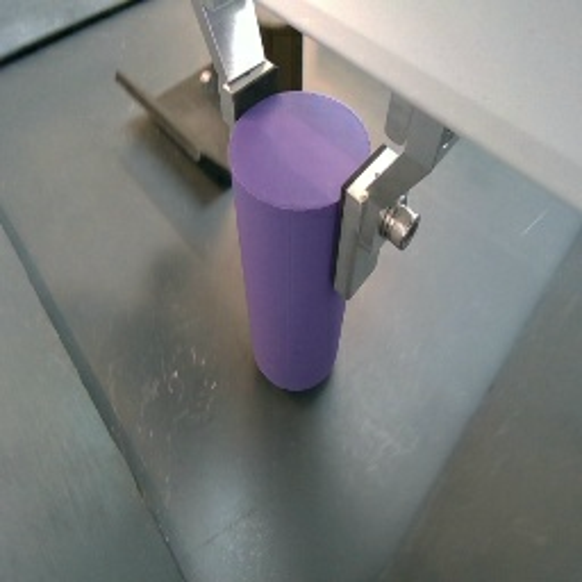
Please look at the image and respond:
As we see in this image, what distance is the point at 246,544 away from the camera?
168mm

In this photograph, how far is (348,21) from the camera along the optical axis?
82mm

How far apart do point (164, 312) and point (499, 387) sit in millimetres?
198

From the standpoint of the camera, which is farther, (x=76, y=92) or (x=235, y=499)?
(x=76, y=92)

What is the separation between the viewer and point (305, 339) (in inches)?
6.38

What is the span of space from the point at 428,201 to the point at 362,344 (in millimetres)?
112

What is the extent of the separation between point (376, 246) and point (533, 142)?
0.061m

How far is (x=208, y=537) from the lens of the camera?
170mm

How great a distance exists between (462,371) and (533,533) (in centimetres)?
8.3

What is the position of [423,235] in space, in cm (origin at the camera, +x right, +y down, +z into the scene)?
(10.0, -3.0, 25.3)

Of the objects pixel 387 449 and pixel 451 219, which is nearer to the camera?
pixel 387 449

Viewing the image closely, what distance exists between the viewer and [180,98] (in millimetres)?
329

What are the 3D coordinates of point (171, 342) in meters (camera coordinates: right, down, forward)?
(-0.070, 0.024, 0.219)

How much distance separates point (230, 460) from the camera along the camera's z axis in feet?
0.610

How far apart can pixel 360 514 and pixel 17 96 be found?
42.2 centimetres

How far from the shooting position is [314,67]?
361 millimetres

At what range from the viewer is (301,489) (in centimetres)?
17.8

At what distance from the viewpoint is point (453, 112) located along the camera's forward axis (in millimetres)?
70

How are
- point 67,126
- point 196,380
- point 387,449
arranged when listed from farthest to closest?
1. point 67,126
2. point 196,380
3. point 387,449

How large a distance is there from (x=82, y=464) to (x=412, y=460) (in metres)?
0.162

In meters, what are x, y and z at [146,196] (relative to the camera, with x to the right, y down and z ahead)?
(-0.109, -0.056, 0.280)

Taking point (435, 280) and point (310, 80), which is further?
point (310, 80)

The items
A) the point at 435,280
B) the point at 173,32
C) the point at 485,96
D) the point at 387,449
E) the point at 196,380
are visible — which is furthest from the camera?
the point at 173,32
